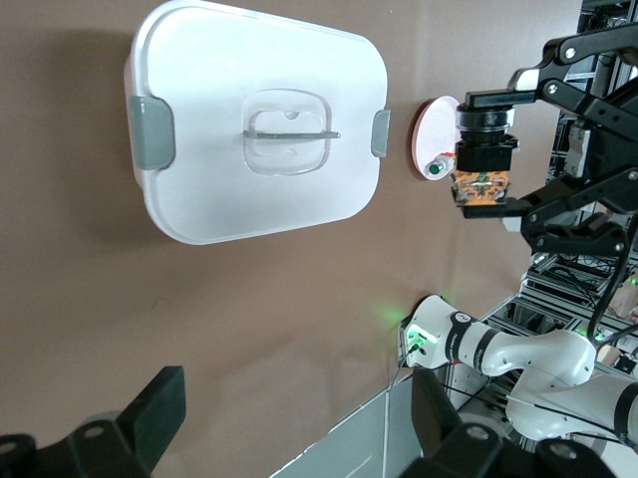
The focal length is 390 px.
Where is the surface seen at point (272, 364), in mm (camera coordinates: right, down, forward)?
(-98, 241, 764)

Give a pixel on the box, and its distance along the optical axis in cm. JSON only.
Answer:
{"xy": [220, 90], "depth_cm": 38.5}

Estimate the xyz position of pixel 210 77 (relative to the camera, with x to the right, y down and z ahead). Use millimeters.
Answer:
(-108, -162, 374)

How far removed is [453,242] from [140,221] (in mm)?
830

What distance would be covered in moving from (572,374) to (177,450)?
0.739 meters

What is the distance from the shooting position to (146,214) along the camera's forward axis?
523 millimetres

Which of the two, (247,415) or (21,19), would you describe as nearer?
(21,19)

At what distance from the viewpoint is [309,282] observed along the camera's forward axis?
762 mm

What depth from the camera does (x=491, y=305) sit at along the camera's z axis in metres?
1.394

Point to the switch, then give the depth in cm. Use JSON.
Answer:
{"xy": [482, 175], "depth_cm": 33.8}

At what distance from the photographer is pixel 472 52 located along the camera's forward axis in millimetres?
878

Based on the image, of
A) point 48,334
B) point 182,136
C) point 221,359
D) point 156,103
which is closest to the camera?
point 156,103

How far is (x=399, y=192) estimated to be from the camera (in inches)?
33.85

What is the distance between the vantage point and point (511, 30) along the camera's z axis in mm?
957

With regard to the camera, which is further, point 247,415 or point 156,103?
point 247,415

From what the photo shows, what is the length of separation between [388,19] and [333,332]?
0.630m

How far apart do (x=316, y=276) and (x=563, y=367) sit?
0.506 meters

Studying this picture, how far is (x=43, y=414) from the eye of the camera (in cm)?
51.3

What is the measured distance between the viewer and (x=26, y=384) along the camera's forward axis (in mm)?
489
